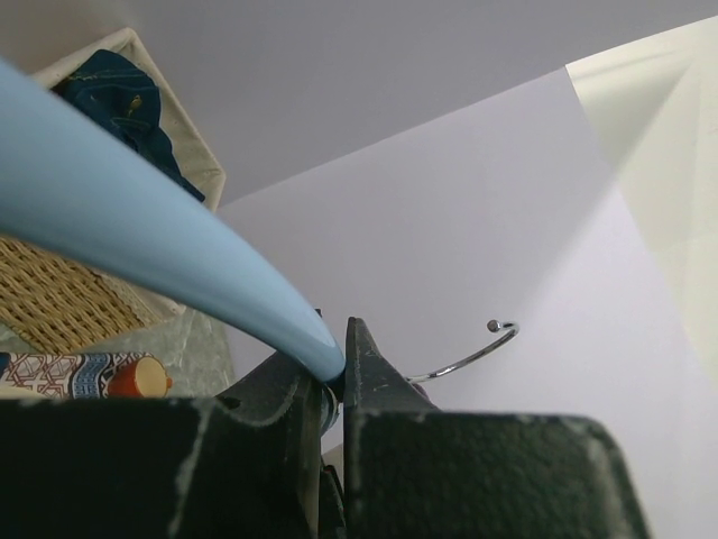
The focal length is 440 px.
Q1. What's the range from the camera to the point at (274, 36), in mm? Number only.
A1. 671

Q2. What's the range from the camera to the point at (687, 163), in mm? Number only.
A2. 933

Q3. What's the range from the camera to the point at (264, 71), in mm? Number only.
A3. 727

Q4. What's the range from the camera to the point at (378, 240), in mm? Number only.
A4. 969

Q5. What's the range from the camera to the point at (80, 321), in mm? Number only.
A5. 481

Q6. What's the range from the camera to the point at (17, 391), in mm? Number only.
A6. 445

